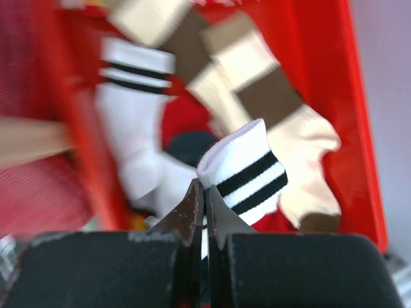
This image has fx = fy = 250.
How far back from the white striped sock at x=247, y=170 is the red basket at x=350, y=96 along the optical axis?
About 122 millimeters
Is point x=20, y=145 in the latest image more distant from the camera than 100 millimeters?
Yes
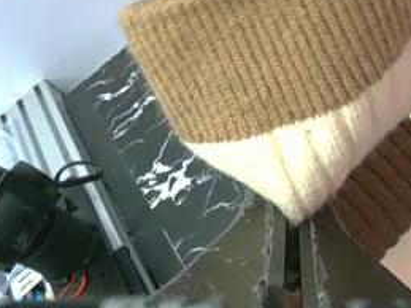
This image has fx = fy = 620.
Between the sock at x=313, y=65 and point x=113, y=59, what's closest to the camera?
The sock at x=313, y=65
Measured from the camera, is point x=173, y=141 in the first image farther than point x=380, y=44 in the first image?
No
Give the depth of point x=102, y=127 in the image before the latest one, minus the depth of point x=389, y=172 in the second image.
155 millimeters
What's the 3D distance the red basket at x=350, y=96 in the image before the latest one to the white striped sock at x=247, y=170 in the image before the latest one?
About 196 millimeters
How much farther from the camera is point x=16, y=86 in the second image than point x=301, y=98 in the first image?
555 millimeters
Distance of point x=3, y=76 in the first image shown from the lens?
About 184 millimeters
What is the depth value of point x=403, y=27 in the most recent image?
About 97 millimeters
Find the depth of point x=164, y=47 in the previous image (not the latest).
About 284 millimeters
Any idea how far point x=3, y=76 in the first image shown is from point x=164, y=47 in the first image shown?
About 156 millimeters
